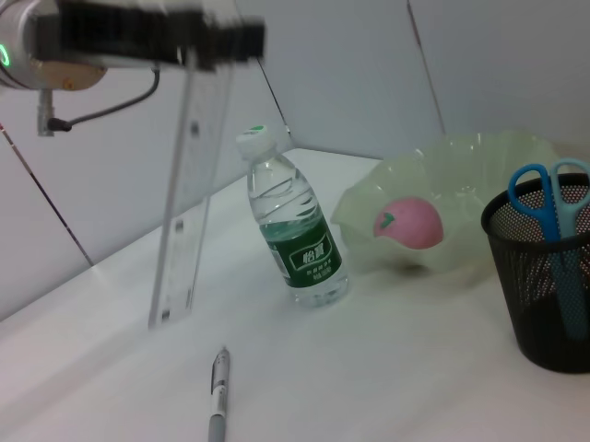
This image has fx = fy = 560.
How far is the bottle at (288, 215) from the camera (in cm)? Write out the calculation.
Actual size ≈ 18.0 cm
Opposite edges: (250, 129), (328, 303)
Size in pixels = √((328 - 250)² + (303 - 129)²) = 191 px
Depth = focal length · actual size / size in pixels = 560 · 18.0 / 191 = 52.8 cm
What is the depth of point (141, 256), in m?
0.833
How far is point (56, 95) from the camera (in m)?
0.811
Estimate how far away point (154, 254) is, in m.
0.822
